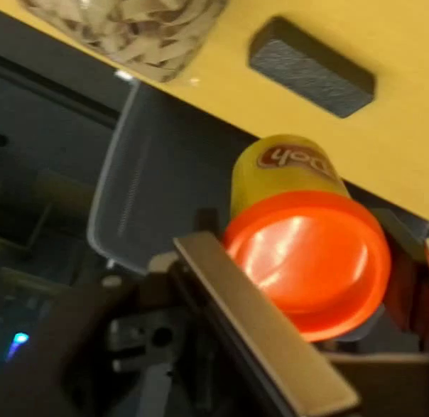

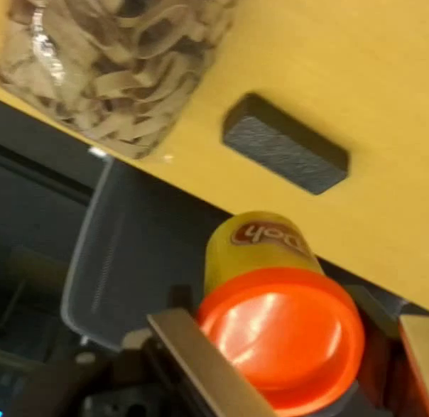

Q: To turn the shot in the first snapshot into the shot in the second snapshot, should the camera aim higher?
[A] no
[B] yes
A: [B] yes
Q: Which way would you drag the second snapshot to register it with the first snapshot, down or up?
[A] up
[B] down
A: [A] up
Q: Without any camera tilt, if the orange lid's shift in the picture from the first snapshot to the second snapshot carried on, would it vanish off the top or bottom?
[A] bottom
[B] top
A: [A] bottom
